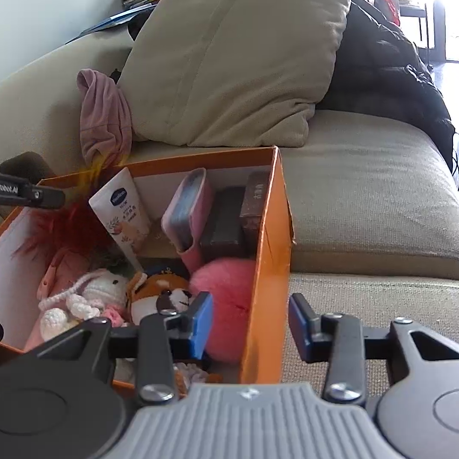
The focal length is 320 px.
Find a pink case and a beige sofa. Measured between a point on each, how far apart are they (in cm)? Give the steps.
Pink case: pixel (189, 214), depth ≈ 24.5 cm
Beige sofa: pixel (363, 192), depth ≈ 38.1 cm
Gap in the image plane ≈ 18.8 cm
Depth gap = 38.1 - 24.5 = 13.6 cm
Total distance = √(gap in the image plane² + depth gap²) = √(18.8² + 13.6²) = 23.2 cm
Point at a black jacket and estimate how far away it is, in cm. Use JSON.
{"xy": [385, 72], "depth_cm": 51.7}
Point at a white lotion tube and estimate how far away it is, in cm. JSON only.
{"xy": [124, 214], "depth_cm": 30.2}
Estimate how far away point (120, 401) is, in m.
0.05
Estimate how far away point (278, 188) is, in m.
0.26
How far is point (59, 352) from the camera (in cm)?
6.6
